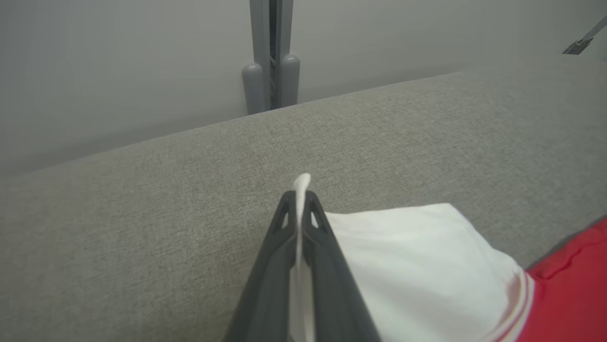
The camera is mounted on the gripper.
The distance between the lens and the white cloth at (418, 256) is 0.133 m.
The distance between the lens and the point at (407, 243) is 0.137 m.
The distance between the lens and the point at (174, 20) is 0.329 m.
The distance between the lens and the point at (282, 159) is 0.176 m.
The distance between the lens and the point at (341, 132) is 0.198 m.
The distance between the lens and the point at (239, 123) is 0.201 m.
